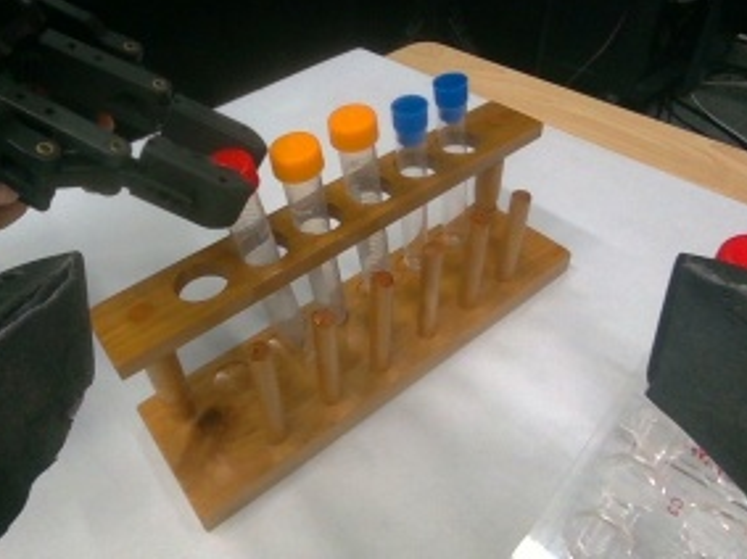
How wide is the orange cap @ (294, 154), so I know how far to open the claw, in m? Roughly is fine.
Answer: 0.02 m
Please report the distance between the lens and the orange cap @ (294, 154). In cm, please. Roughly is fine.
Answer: 22 cm
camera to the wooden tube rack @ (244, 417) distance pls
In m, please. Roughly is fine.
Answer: 0.26 m
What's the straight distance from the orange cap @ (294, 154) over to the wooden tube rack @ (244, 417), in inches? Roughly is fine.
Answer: 5 in
